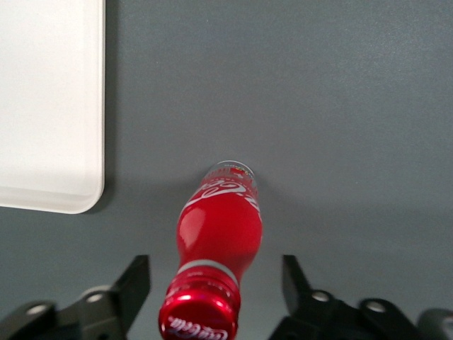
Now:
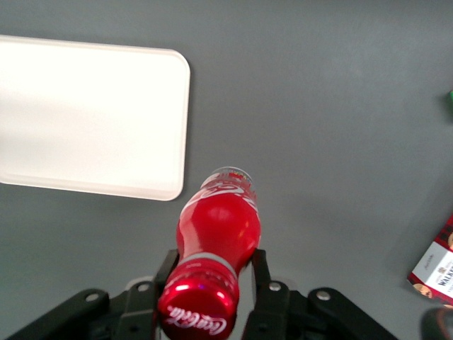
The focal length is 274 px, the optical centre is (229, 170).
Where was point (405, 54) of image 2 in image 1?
out of view
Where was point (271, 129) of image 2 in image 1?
[275, 75]
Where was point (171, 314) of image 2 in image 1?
moved
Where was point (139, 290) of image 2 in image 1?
on the gripper
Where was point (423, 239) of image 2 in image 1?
out of view
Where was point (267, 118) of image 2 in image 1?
[268, 54]
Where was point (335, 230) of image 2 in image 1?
[389, 266]
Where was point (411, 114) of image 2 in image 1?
out of view
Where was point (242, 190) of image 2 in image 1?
moved
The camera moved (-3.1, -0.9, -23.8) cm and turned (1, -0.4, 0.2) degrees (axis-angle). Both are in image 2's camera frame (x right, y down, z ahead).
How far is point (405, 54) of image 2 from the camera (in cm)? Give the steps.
Match in image 1: out of view, so can't triangulate
Depth ≈ 46.1 cm
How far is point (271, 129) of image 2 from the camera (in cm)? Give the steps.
Match in image 1: (275, 75)
Lens distortion: small
With the camera's turn undone = (275, 75) rotated by (-1, 0.4, -0.2) degrees = (276, 80)
Parallax in y = 80 − 129 = -49 px
Pixels from centre = 80 − 170 = -90 px
Depth = (focal length × move down − pixels from centre × move ahead) / parallax = (274 × (-0.9) − (-90) × (-23.8)) / (-49) = (-246.6 − 2142) / (-49) = -2388.6 / (-49) = 48.7 cm
